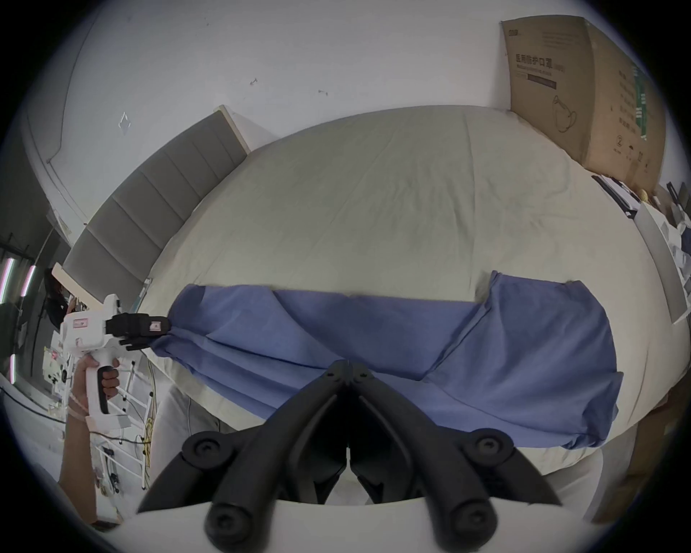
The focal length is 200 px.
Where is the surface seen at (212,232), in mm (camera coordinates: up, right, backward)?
(126, -370, -489)

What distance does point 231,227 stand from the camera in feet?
1.502

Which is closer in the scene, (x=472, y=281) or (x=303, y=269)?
(x=472, y=281)

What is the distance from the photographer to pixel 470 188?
288mm

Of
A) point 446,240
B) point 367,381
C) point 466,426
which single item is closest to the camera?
point 367,381

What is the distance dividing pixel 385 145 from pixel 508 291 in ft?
1.535

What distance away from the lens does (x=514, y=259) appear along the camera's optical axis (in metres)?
0.199

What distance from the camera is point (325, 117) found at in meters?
0.848

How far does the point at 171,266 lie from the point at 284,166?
48.8 centimetres

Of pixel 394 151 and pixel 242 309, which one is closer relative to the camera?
pixel 242 309

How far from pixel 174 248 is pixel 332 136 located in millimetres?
706

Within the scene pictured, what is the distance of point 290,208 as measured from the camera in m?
0.403

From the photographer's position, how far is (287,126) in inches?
35.83

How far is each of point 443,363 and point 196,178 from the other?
3.697 ft

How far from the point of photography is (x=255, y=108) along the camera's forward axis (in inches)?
32.27

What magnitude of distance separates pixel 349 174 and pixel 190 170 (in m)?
0.835

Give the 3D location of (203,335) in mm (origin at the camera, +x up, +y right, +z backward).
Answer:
(-90, -218, -260)

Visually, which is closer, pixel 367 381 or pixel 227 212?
pixel 367 381

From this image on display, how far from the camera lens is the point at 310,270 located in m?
0.288

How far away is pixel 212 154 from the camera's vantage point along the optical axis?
79.1 centimetres

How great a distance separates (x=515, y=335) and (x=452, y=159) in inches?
14.76

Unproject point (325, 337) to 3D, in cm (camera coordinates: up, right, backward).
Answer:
(-6.5, -2.1, -21.3)

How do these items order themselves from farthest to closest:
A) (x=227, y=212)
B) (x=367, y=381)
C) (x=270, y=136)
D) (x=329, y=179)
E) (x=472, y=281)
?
(x=270, y=136) → (x=227, y=212) → (x=329, y=179) → (x=472, y=281) → (x=367, y=381)
